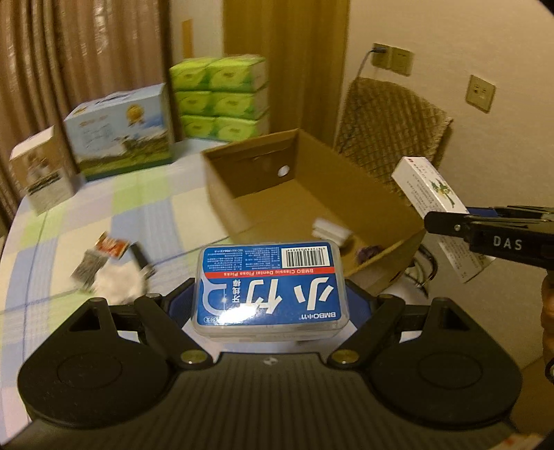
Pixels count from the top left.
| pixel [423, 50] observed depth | 0.586 metres |
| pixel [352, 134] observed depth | 0.932 metres |
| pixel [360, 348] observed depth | 0.064 metres |
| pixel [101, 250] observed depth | 0.422 metres |
